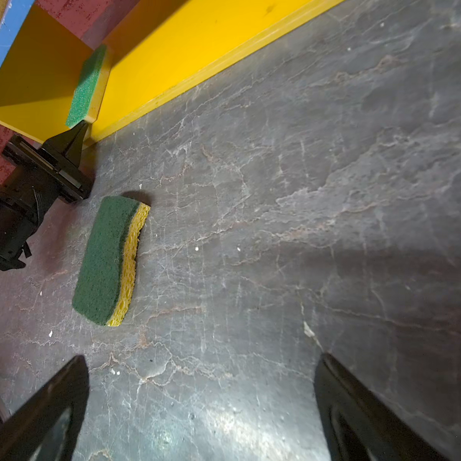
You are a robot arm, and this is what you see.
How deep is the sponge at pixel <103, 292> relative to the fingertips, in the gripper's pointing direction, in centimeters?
Approximately 11.9 centimeters
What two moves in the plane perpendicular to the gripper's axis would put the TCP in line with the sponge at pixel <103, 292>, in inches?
Left: 3.4 inches / down: 2.6 inches
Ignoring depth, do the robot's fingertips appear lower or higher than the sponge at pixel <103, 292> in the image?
Lower
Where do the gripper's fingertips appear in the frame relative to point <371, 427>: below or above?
Above
